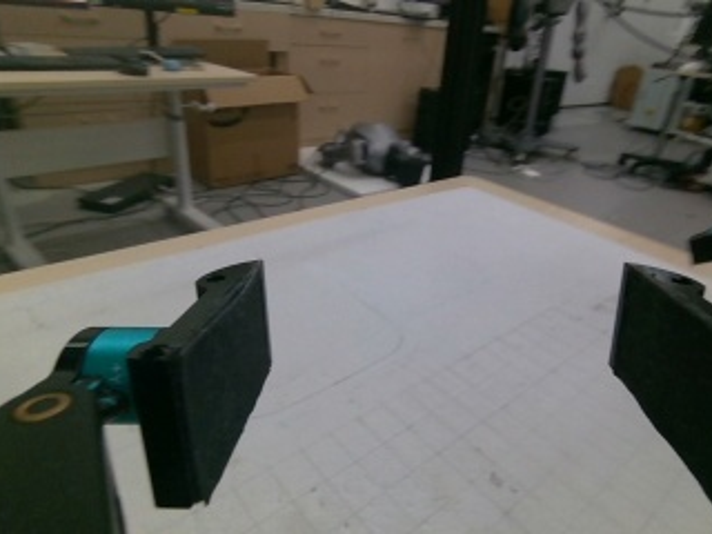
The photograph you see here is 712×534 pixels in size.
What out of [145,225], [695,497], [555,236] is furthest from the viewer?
[145,225]

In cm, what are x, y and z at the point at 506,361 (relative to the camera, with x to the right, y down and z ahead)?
(10.8, 6.8, 34.0)

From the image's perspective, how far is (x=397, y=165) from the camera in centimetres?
253.4

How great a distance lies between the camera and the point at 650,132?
3.975 meters

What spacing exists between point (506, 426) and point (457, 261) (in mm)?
218

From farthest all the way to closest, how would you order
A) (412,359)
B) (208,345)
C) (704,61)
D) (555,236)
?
(704,61), (555,236), (412,359), (208,345)

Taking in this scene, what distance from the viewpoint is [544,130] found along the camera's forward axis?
3685 mm

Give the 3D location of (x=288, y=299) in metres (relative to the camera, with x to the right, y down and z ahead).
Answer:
(-0.054, 0.026, 0.401)

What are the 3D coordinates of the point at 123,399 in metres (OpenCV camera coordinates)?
(-0.035, 0.020, 0.076)

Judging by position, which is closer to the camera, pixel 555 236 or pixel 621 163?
pixel 555 236

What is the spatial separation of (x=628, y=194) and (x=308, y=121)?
197.8 centimetres

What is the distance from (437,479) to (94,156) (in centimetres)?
187.9

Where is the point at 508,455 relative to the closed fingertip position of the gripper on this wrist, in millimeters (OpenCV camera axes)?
(67, 99, 153)

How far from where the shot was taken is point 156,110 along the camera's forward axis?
191.2 cm

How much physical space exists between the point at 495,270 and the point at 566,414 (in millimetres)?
193

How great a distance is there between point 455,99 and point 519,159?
2.001 m

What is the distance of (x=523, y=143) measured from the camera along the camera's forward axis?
332.2 centimetres

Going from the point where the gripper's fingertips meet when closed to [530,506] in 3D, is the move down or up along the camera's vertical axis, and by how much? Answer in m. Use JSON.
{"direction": "down", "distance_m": 0.114}

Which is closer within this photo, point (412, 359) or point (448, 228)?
point (412, 359)

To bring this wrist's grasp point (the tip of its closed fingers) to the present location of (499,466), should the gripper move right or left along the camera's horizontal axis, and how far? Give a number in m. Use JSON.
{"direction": "right", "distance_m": 0.060}

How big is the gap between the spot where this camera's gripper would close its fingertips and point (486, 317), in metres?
0.293

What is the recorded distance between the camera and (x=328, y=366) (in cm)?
32.8

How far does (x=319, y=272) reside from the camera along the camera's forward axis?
0.441 metres

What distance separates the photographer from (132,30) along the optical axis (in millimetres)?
2131

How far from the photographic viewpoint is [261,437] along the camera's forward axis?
0.273 meters

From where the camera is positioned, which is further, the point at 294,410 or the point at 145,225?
the point at 145,225

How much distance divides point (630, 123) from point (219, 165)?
3.535m
